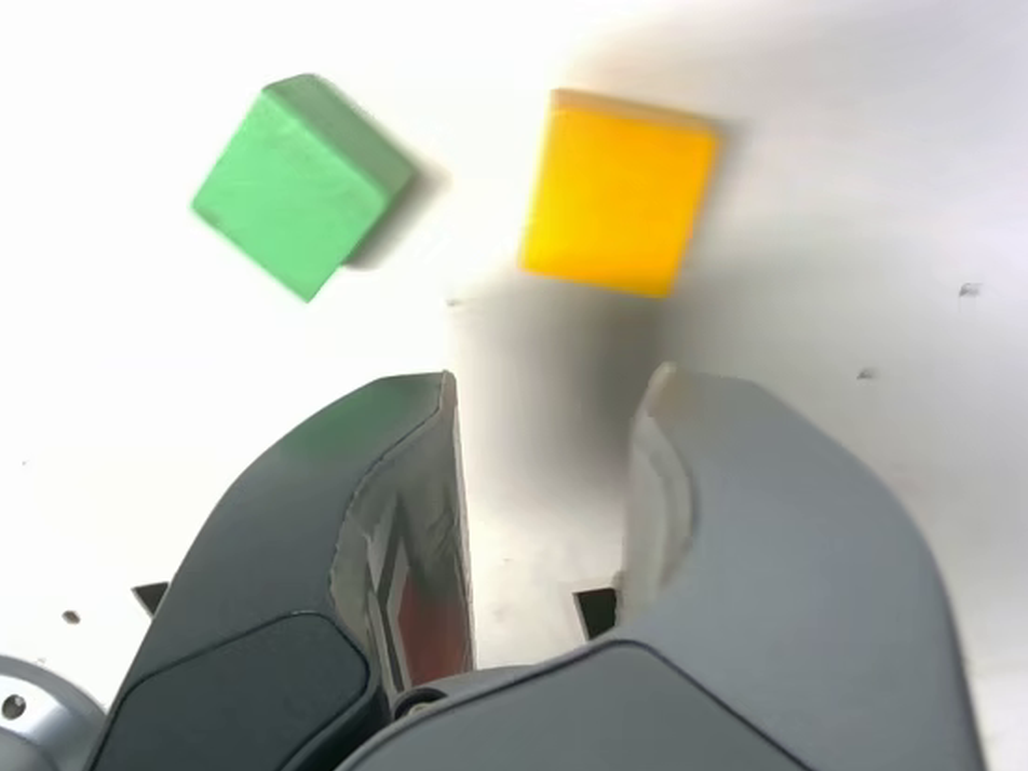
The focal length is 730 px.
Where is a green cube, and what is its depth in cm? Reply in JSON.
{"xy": [302, 181], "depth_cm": 18.5}
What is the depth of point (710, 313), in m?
0.228
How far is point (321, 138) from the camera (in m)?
0.180
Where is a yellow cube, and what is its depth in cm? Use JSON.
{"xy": [626, 166], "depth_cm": 16.9}
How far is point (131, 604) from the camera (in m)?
0.330
